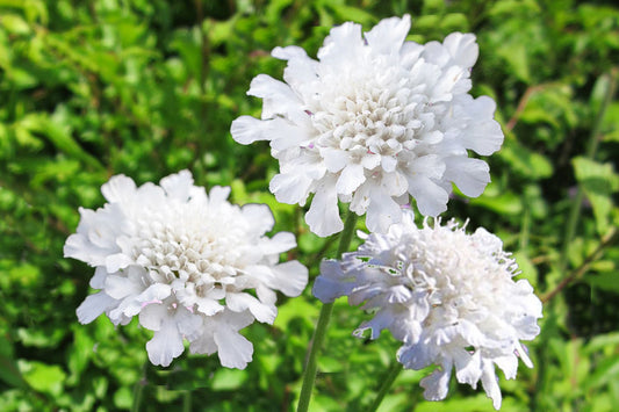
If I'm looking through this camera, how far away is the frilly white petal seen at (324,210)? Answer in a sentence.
The depth is 194mm.
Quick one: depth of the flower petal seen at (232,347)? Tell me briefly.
206mm from the camera.
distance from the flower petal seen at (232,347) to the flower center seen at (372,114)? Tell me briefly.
roughly 60mm
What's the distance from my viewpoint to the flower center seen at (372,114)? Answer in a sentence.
The camera is 202mm from the flower center seen at (372,114).
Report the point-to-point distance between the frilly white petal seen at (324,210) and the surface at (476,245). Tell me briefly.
About 38mm apart.
